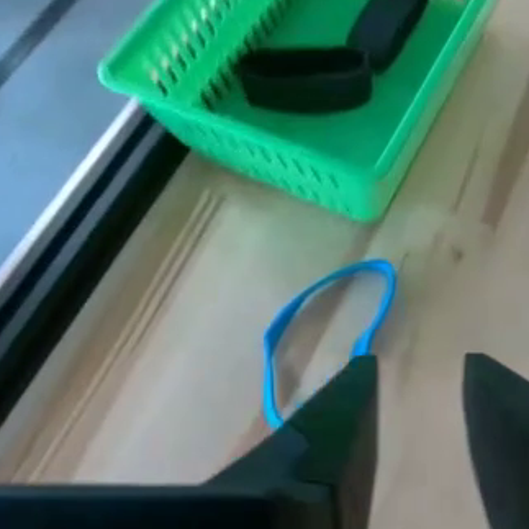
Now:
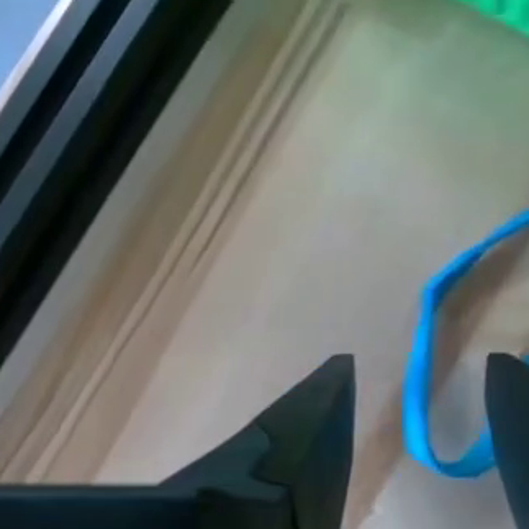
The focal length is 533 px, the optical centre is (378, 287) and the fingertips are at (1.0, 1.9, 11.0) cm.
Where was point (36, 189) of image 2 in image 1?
[34, 310]
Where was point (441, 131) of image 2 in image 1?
[280, 259]
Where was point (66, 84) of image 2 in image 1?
[56, 249]
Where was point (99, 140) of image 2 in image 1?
[73, 280]
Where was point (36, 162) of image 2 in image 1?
[34, 296]
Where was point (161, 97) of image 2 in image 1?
[113, 253]
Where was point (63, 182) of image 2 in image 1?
[50, 306]
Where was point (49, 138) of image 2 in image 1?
[43, 280]
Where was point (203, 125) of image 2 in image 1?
[139, 268]
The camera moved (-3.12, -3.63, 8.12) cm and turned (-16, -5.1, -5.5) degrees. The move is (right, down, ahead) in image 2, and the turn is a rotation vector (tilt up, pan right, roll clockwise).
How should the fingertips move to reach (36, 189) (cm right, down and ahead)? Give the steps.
In image 1: (34, 310)
Lens distortion: small
Without the rotation = (34, 310) rotated by (16, 5.1, 5.5) degrees = (94, 131)
Parallax in x = 94 - 36 = 58 px
Pixels from centre = 94 - 378 = -284 px
Depth = (focal length * move right - pixels from centre * move ahead) / parallax = (533 * (-3.12) - (-284) * 8.12) / 58 = (-1662.96 - (-2306.08)) / 58 = 643.12 / 58 = 11.1 cm
Right of the camera = (x - centre x) * depth / focal length = (36 - 378) * 11.1 / 533 = -7.1 cm
Down from the camera = (y - centre y) * depth / focal length = (189 - 287) * 11.1 / 533 = -2.0 cm
Offset = (right, down, depth) - fingertips = (-7.1, -2.0, 11.1) - (1.0, 1.9, 11.0) = (-8.1, -3.9, 0.1) cm
Would closing now pinch that exact spot? no
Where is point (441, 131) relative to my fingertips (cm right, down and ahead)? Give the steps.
In image 1: (280, 259)
Lens distortion: small
Without the rotation = (280, 259) rotated by (16, 5.1, 5.5) degrees = (335, 97)
Parallax in x = 335 - 441 = -106 px
Pixels from centre = 335 - 378 = -43 px
Depth = (focal length * move right - pixels from centre * move ahead) / parallax = (533 * (-3.12) - (-43) * 8.12) / (-106) = (-1662.96 - (-349.16)) / (-106) = -1313.8 / (-106) = 12.4 cm
Right of the camera = (x - centre x) * depth / focal length = (441 - 378) * 12.4 / 533 = 1.5 cm
Down from the camera = (y - centre y) * depth / focal length = (131 - 287) * 12.4 / 533 = -3.6 cm
Offset = (right, down, depth) - fingertips = (1.5, -3.6, 12.4) - (1.0, 1.9, 11.0) = (0.5, -5.5, 1.4) cm
Would closing now pinch that exact spot? no
